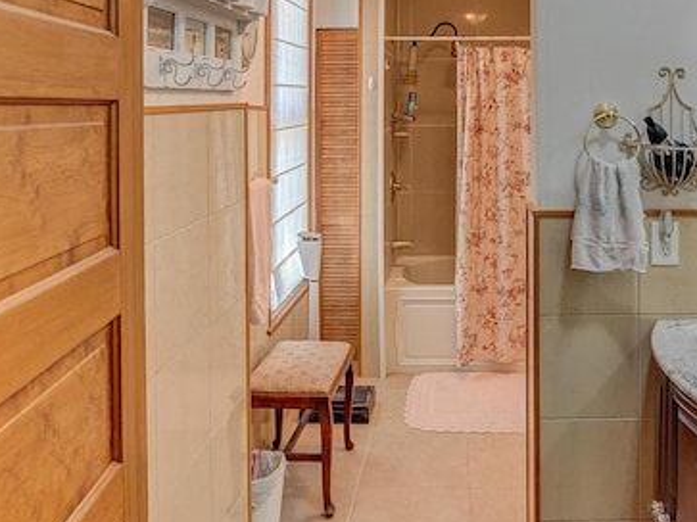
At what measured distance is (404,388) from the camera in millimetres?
4796

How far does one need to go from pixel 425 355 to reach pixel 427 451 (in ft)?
3.91

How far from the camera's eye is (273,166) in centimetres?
397

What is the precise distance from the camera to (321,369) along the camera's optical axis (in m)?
3.47

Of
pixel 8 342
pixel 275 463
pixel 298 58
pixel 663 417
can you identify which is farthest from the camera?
pixel 298 58

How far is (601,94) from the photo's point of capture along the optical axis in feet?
7.64

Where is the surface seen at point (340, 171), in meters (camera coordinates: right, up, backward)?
(-0.04, 0.49, -4.89)

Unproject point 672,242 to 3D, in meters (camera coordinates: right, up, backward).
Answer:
(0.89, 0.05, -2.35)

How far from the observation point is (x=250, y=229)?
284cm

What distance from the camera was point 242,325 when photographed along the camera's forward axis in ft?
9.03

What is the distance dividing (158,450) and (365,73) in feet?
10.2

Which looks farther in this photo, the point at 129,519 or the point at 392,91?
the point at 392,91

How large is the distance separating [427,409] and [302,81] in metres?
1.80

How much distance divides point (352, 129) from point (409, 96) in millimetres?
649

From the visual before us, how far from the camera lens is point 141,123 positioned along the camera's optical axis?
4.40 feet

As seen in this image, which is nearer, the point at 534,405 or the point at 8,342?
the point at 8,342

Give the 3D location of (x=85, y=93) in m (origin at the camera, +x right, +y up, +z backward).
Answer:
(-0.31, 0.20, -1.09)

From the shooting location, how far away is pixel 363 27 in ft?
15.7

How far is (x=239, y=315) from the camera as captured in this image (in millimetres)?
2708

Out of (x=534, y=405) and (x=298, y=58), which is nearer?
(x=534, y=405)

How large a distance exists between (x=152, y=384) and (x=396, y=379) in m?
3.04

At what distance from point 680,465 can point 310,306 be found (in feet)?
9.67

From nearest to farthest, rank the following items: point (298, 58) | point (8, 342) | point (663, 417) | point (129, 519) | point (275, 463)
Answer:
point (8, 342) < point (129, 519) < point (663, 417) < point (275, 463) < point (298, 58)
